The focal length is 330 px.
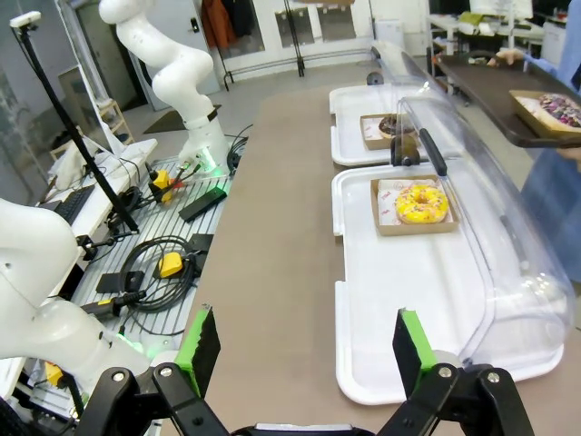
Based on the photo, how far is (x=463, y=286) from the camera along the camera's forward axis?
0.43 meters

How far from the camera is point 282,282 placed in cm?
52.1

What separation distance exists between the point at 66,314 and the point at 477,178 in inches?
23.48

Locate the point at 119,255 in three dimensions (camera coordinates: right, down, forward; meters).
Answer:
(-0.515, 0.089, 0.892)

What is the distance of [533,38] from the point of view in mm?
2165

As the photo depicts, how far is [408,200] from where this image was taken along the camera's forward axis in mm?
547

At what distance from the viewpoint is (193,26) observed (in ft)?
11.34

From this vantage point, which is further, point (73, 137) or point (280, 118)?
point (280, 118)

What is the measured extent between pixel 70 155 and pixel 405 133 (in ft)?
4.15

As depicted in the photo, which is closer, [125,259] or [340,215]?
[340,215]

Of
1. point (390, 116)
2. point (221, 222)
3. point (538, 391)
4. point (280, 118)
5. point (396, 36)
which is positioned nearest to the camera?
point (538, 391)

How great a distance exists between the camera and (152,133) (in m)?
3.46

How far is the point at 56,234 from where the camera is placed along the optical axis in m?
0.39

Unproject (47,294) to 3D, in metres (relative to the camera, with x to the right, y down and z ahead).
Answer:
(-0.360, 0.101, 0.383)

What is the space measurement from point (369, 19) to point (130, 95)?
3743 mm

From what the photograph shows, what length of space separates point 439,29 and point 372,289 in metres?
3.61

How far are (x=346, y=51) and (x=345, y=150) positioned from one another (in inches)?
152.75

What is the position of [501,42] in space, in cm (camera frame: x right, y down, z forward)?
(194.7, -170.0, 224.6)

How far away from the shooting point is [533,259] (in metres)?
0.26

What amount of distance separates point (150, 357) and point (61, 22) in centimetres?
446.0

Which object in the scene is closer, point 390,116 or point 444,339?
point 444,339

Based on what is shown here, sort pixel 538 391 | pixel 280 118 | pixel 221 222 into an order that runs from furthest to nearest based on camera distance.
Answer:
pixel 280 118
pixel 221 222
pixel 538 391

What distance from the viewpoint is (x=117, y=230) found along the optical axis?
3.018ft
